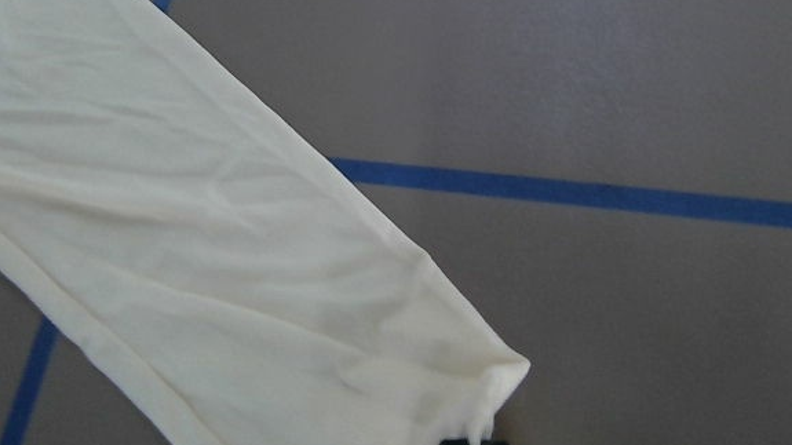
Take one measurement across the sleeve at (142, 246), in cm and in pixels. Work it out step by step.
Physical size ≈ 12.6 cm
Edges: (62, 332), (270, 110)
Size in pixels = √((270 − 62)² + (332 − 110)²) = 304 px
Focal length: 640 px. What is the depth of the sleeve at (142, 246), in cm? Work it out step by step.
Distance from the camera = focal length × physical size ÷ size in pixels = 640 × 12.6 ÷ 304 = 26.5 cm
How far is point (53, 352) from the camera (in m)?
0.263
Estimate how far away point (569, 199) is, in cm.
25.7
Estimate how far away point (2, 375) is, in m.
0.262
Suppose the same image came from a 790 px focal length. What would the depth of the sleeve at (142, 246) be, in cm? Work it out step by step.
Distance from the camera = focal length × physical size ÷ size in pixels = 790 × 12.6 ÷ 304 = 32.7 cm
